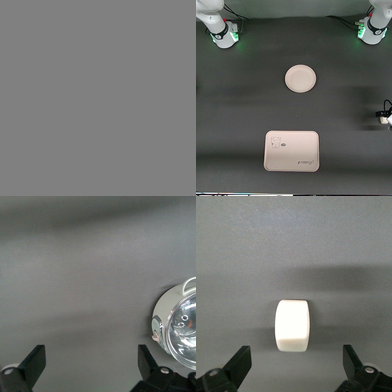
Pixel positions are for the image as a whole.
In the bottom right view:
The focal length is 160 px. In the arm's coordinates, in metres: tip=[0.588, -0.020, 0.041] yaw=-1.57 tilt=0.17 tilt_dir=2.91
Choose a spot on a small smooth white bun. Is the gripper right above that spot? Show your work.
Small smooth white bun: at (292, 325)
Where the gripper would land: (298, 349)
Offset right in the picture ≈ -0.005 m
Offset up in the picture ≈ 0.029 m
Picture right, in the arm's axes = (cos(yaw), sin(yaw)) = (cos(-1.57), sin(-1.57)) = (0.001, -1.000)
Picture up, in the arm's axes = (-sin(yaw), cos(yaw)) = (1.000, 0.001)
Move = offset right * picture right + offset up * picture up = -0.005 * (0.001, -1.000) + 0.029 * (1.000, 0.001) = (0.029, 0.005) m
New position = tip + move = (0.588, -0.020) + (0.029, 0.005) = (0.617, -0.015) m
Distance to move = sqrt(0.029^2 + 0.005^2) = 0.029 m
Lined up (within 0.02 m)? 0.029 >= 0.02, so no
